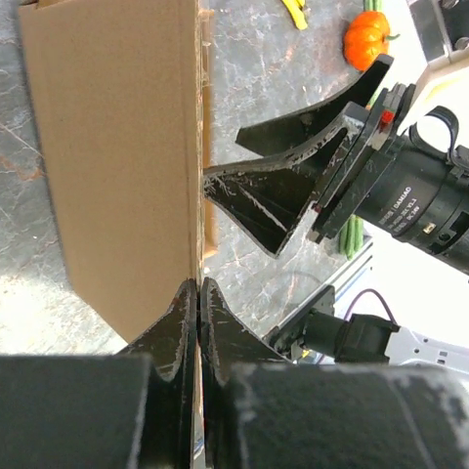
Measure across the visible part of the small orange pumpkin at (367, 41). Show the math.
True size ≈ 6.4 cm
Edge pixels: (344, 41), (387, 41)
Apparent size = 387 - 344 = 43 px
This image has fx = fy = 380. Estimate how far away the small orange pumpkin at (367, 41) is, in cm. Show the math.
Depth = focal length × true size / apparent size = 380 × 6.4 / 43 = 56.6 cm
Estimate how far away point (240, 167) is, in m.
0.233
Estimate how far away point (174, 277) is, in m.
0.176
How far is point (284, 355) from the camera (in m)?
0.075
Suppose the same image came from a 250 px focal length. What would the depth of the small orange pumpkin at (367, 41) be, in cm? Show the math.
Depth = focal length × true size / apparent size = 250 × 6.4 / 43 = 37.2 cm
